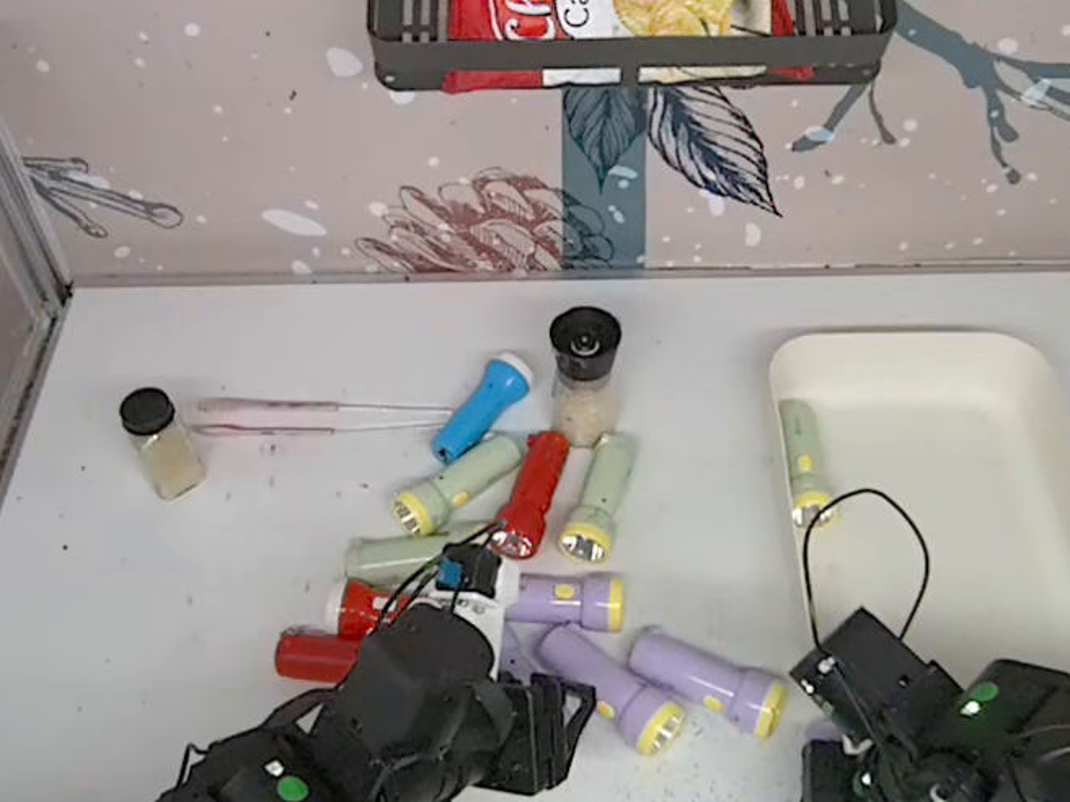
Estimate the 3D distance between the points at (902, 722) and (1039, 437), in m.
0.494
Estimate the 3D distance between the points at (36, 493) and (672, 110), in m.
0.691
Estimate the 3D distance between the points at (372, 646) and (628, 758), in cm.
36.3
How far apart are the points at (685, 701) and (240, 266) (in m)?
0.673
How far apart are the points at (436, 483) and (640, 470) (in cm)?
18.4
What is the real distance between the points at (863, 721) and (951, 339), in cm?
49.4
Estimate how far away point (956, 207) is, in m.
1.233
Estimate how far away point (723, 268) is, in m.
1.268
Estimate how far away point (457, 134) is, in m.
1.158
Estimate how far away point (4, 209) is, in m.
1.176
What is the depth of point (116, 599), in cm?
100.2
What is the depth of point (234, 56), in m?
1.085
